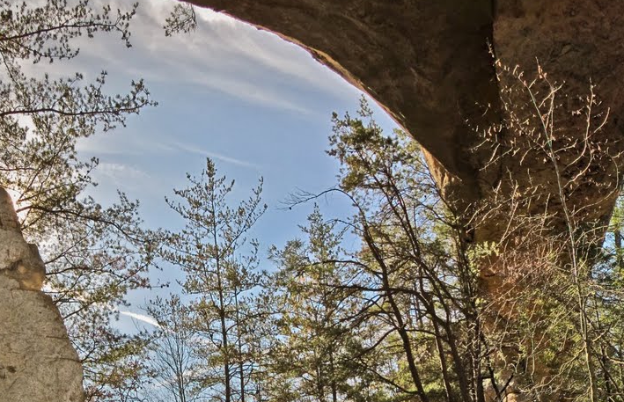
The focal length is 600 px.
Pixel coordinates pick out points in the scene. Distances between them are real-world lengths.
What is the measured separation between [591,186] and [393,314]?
3.91m

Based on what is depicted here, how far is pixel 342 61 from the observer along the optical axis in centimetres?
1034

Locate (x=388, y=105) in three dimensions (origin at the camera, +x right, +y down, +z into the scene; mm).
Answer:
(1339, -1642, 10499)

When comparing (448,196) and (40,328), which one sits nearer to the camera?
(40,328)

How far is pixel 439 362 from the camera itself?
12.6m

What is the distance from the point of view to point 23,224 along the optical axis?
10.2 metres

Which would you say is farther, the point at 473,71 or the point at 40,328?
the point at 473,71

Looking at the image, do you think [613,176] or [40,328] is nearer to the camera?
[40,328]

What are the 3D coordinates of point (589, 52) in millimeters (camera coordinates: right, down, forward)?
(3985, -2138, 8508)

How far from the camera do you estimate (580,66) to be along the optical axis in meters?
8.58

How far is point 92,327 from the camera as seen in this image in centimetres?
1091

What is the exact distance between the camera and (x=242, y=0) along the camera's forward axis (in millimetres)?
9822

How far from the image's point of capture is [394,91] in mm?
10277

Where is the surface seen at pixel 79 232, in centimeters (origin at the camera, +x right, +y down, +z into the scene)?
(-395, 56, 1068)

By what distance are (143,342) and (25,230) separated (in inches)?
114

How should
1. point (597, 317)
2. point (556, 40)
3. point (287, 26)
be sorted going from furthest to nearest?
point (287, 26)
point (556, 40)
point (597, 317)

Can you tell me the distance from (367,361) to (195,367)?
470cm

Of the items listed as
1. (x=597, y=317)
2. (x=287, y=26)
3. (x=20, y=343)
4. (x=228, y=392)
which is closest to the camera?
(x=20, y=343)

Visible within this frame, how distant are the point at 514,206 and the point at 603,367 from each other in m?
1.93

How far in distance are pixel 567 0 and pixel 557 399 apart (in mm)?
6706

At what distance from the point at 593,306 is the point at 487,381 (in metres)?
8.36

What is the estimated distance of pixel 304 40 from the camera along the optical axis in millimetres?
10231

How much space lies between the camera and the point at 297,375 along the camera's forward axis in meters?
12.3
